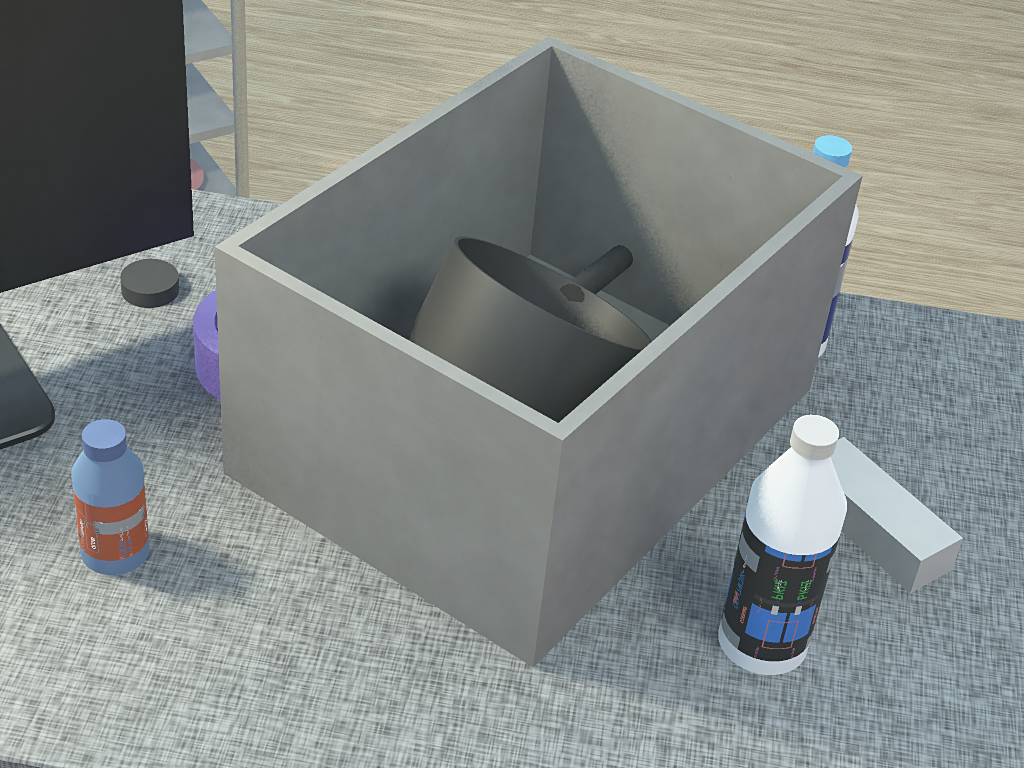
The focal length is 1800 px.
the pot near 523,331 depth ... 1.3 m
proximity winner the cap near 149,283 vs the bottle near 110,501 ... the bottle
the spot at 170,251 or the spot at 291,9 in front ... the spot at 170,251
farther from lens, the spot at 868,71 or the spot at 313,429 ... the spot at 868,71
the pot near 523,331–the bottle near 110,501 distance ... 0.3 m
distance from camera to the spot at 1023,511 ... 1.4 m
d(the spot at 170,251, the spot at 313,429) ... 0.4 m
